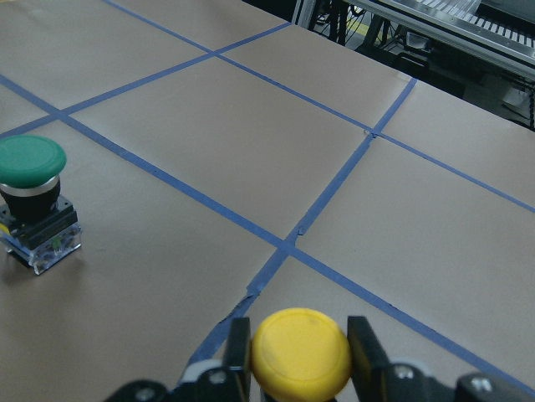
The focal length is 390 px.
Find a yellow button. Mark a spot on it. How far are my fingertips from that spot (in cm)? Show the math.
Where the fingertips would meet: pixel (298, 342), depth ≈ 16.0 cm
Yellow button: pixel (299, 347), depth ≈ 13.9 cm
Forward = object depth - fingertip depth = 13.9 - 16.0 = -2.1 cm
Right of the fingertips ≈ -0.1 cm
Down from the fingertips ≈ -0.6 cm
Total distance = √(forward² + right² + down²) = √((-2.1)² + (-0.1)² + (-0.6)²) = 2.2 cm
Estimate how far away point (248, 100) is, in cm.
44.7
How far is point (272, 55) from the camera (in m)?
0.56
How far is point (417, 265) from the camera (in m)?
0.32
